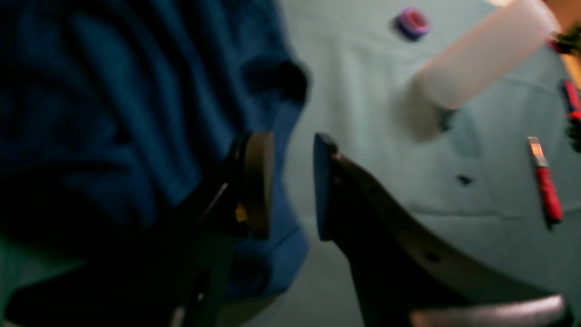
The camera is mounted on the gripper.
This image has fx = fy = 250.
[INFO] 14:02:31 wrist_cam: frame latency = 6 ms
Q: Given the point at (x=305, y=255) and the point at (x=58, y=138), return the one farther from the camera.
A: The point at (x=305, y=255).
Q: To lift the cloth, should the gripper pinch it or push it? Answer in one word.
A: Pinch
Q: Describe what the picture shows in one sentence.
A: A dark two-fingered gripper is open above a grey-green surface with dark blue fabric on the left and a white cylinder and a few small items on the right.
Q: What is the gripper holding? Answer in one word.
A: Nothing
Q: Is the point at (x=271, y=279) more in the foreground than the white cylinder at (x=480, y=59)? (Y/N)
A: Y.
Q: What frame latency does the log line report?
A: The log line reports a frame latency of 6 ms.
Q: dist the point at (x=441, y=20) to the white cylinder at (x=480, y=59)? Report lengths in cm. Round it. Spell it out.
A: Twenty-three centimetres.
